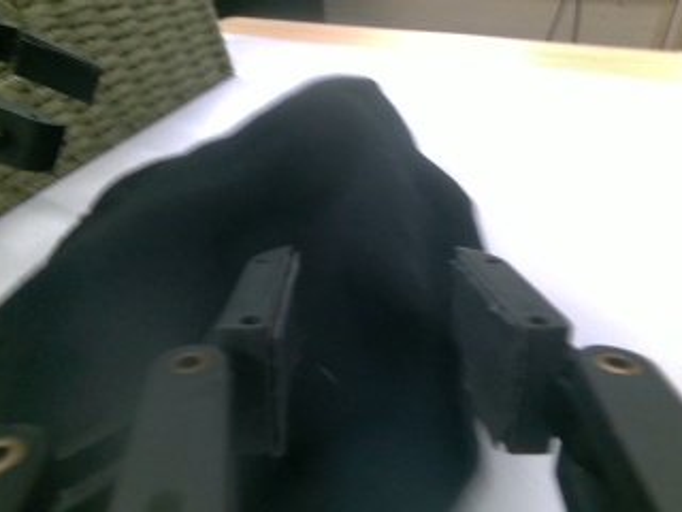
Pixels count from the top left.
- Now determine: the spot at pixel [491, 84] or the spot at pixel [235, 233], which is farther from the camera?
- the spot at pixel [491, 84]
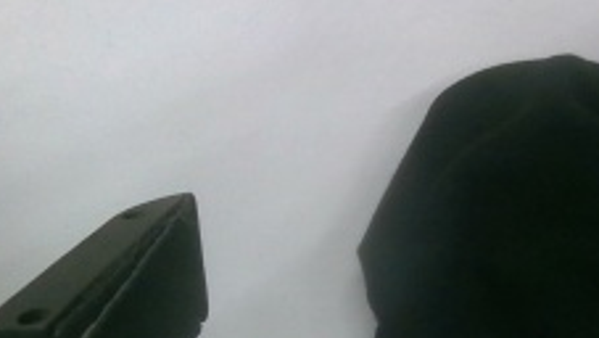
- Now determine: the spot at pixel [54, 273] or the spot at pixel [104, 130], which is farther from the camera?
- the spot at pixel [104, 130]
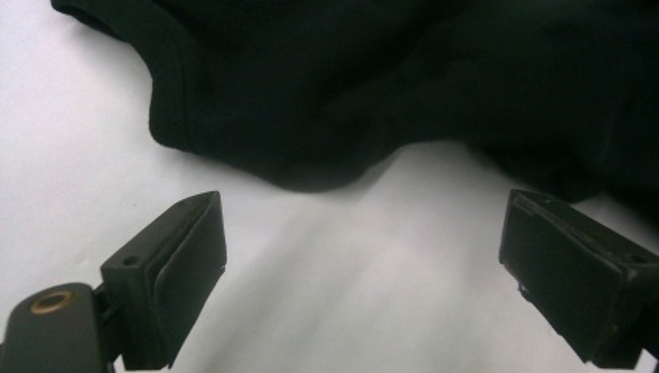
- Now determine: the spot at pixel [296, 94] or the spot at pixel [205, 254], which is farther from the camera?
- the spot at pixel [296, 94]
